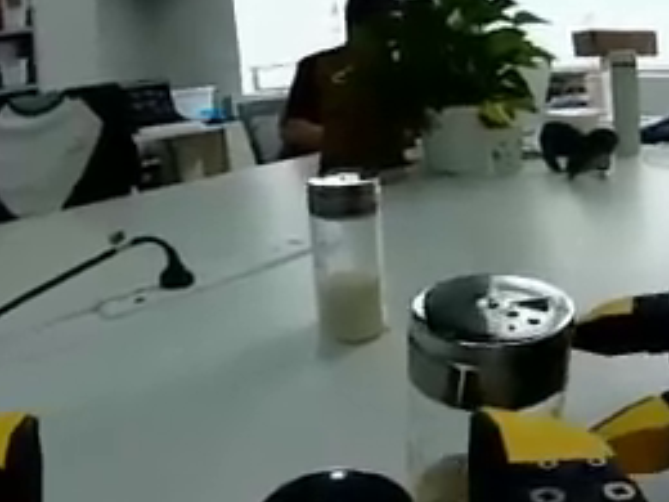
the small bottle @ <348, 248> longest dimension - 12.9 centimeters
breadth of the small bottle @ <348, 248> - 4.9 centimeters
the small bottle @ <348, 248> or the seasoning bottle @ <490, 338> in front - The seasoning bottle
estimated 3D distance, the small bottle @ <348, 248> to the seasoning bottle @ <490, 338> - 24.5 centimeters
